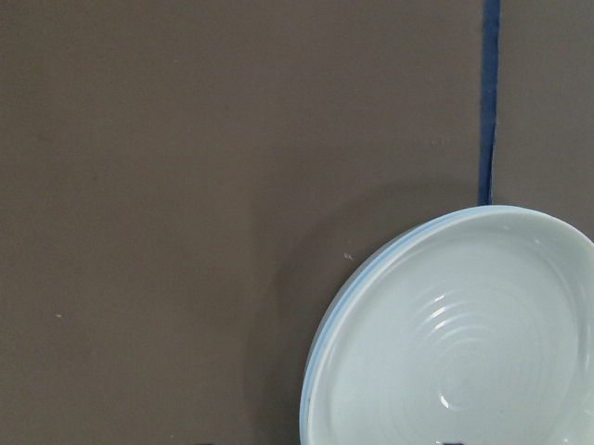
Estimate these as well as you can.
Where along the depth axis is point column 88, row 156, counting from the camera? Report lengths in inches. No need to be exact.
7 in
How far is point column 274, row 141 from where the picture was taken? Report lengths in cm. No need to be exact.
19 cm
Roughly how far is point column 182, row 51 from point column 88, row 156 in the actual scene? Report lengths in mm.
55 mm
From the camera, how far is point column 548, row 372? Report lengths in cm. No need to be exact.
24 cm
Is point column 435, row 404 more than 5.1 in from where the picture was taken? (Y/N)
Y
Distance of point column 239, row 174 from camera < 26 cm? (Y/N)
Y
